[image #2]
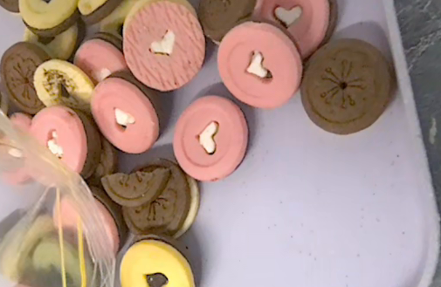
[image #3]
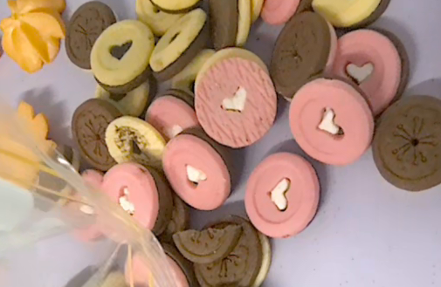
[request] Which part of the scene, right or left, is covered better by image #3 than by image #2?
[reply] Left
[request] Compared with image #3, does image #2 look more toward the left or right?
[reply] Right
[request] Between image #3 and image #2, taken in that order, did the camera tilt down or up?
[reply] Down
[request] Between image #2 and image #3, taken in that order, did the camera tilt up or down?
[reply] Up
